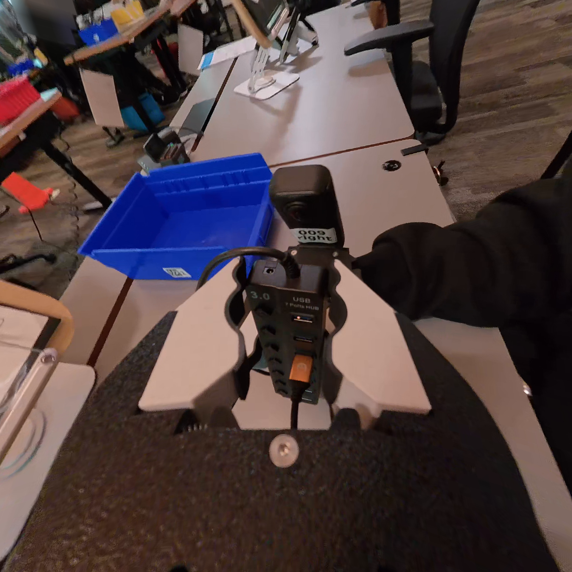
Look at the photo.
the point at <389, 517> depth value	41 mm.
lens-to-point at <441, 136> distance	1555 mm.
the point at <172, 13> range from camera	2763 mm.
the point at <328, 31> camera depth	990 mm.
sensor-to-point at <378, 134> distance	536 mm.
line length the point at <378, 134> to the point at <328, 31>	844 mm.
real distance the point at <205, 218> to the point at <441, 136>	1770 mm.
